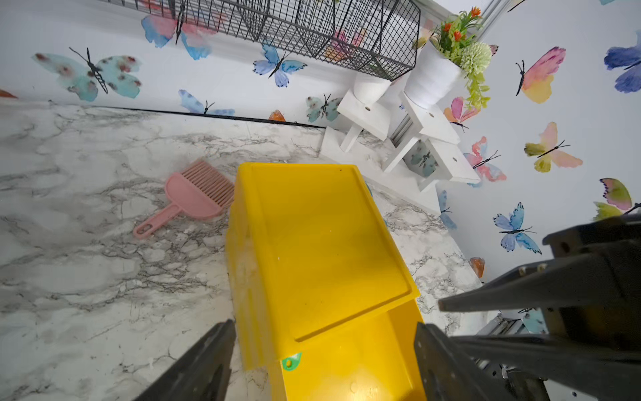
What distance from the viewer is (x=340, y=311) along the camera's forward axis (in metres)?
0.22

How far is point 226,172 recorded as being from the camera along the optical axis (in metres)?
0.52

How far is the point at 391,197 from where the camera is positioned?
0.73 m

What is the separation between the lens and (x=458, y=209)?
804mm

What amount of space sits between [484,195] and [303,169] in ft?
2.30

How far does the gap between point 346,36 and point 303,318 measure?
600 mm

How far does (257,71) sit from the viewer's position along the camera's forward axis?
22.12 inches

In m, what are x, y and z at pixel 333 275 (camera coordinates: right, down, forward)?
(0.010, 0.072, 0.242)

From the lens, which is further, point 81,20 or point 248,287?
point 81,20

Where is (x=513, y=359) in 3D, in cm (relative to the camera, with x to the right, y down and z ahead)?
(9.4, 7.2, 11.1)

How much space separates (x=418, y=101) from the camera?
60.5 cm

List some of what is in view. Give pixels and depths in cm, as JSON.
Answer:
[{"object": "pink scoop", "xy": [197, 194], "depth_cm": 45.0}]

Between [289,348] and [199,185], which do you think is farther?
[199,185]

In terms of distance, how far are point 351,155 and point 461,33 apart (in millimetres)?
380

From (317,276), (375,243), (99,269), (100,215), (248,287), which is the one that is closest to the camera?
(317,276)

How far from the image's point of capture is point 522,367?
11.3 centimetres

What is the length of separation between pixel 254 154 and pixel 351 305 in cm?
45.9

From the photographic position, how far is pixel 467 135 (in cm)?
75.7
